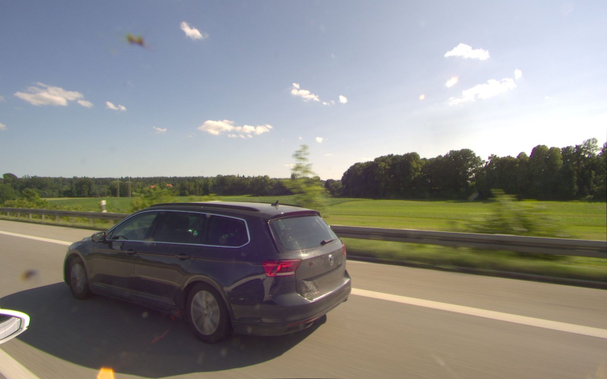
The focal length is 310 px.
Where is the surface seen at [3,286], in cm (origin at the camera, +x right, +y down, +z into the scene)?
(-516, 151, 534)

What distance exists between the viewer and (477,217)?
9.82 m

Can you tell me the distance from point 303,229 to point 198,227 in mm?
1289

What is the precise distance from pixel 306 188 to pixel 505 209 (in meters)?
7.63

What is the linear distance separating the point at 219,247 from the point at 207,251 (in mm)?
136

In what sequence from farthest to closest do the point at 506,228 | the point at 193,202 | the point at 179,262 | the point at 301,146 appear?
the point at 193,202 → the point at 301,146 → the point at 506,228 → the point at 179,262

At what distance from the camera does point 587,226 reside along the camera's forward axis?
7336cm

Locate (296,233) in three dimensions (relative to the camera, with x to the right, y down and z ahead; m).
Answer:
(-0.07, 0.34, 2.81)

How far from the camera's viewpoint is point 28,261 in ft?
24.1

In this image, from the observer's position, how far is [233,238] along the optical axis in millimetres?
3196

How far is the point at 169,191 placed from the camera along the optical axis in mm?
19687

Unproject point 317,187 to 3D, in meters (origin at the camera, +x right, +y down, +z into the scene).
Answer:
(0.58, -0.31, 13.28)

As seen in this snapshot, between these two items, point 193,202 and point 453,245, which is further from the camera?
point 193,202

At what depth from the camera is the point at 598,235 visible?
56.8 metres

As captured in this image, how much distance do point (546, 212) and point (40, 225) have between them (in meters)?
21.0

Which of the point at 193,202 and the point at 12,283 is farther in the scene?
the point at 193,202

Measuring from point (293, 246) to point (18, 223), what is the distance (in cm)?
2068

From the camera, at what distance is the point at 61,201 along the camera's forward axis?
2817cm

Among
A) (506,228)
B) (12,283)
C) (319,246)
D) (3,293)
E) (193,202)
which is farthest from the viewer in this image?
(193,202)

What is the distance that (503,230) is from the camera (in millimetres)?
9101

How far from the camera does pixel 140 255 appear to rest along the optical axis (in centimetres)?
384

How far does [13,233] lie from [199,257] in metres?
14.2

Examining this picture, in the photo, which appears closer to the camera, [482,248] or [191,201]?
[482,248]
